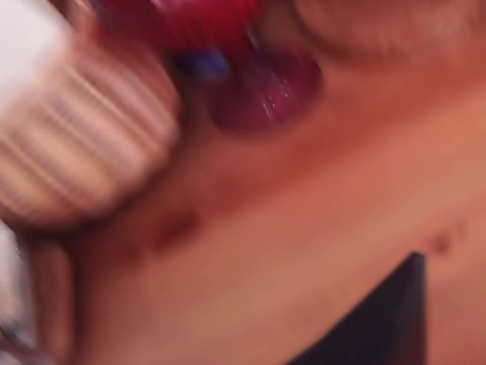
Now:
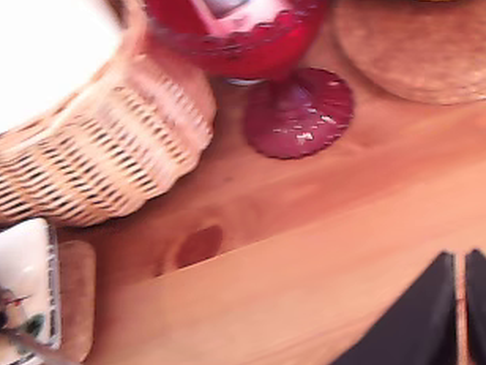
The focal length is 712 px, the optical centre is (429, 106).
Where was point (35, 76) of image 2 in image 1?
out of view
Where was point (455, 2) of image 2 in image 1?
out of view
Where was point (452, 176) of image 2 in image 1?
[428, 123]
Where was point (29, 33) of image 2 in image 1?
out of view
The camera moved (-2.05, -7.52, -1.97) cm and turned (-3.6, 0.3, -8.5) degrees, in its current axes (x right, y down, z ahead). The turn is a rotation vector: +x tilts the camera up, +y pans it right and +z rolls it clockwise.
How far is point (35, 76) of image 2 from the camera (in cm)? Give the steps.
Match in image 1: out of view, so can't triangulate
Depth by eye: about 50.1 cm
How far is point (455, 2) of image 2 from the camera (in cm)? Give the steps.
Match in image 1: out of view, so can't triangulate
Depth by eye: about 63.8 cm
